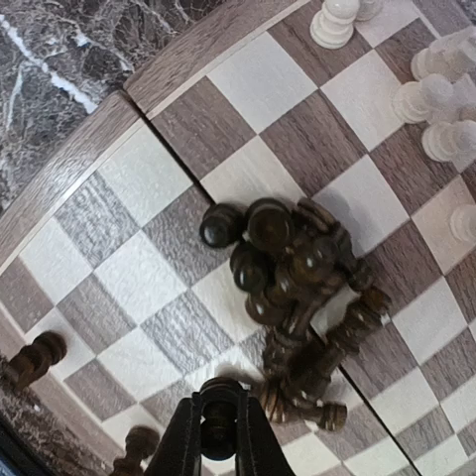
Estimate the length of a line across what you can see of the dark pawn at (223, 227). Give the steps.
True span: about 1.3 cm
Opposite edges: (203, 217), (240, 235)
Apparent span = sqrt((240 - 203)^2 + (235 - 217)^2) = 41 px
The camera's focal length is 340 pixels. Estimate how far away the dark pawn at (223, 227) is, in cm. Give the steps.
Distance from the camera = focal length * true span / apparent span = 340 * 1.3 / 41 = 10.8 cm
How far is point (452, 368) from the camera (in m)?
0.13
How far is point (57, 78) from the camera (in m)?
0.15
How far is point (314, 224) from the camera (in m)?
0.11
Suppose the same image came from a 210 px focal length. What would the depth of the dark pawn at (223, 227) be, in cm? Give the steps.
Distance from the camera = focal length * true span / apparent span = 210 * 1.3 / 41 = 6.7 cm
